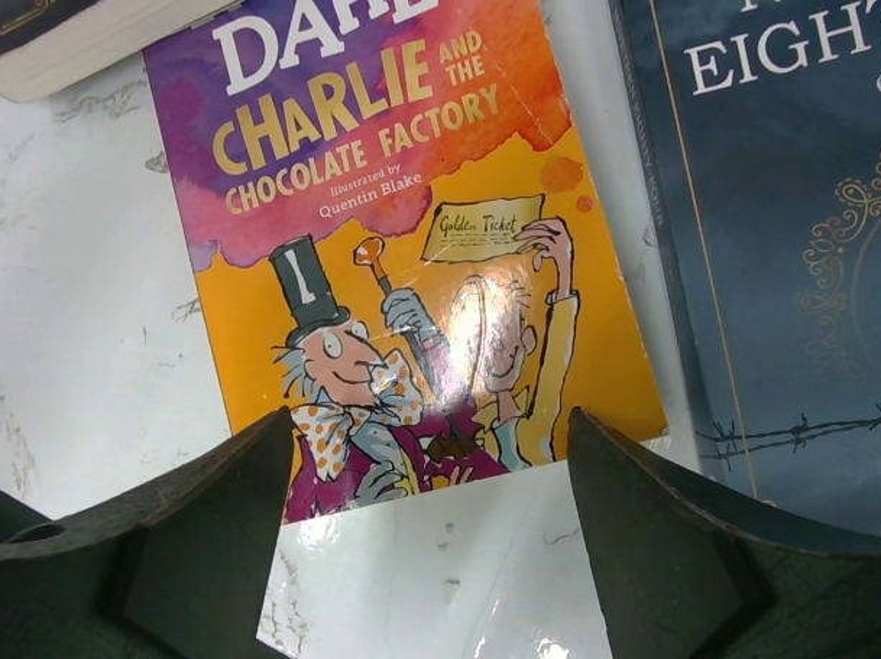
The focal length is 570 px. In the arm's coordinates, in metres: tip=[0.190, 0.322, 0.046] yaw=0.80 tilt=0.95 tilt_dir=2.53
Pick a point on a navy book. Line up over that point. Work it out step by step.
Navy book: at (767, 100)
Spot straight below the gripper: (441, 423)
Gap right in the picture ≈ 0.090 m
Gap up in the picture ≈ 0.086 m
Picture right, in the arm's axes = (cos(yaw), sin(yaw)) = (cos(0.80), sin(0.80)) = (0.697, 0.717)
Picture up, in the arm's axes = (-sin(yaw), cos(yaw)) = (-0.717, 0.697)
Move = gap right · picture right + gap up · picture up = 0.090 · (0.697, 0.717) + 0.086 · (-0.717, 0.697) = (0.001, 0.124) m
New position = tip + move = (0.190, 0.322) + (0.001, 0.124) = (0.191, 0.446) m
Length of the move = √(0.001² + 0.124²) = 0.124 m
Lined up before moving (within 0.02 m)? 0.124 ≥ 0.02, so no
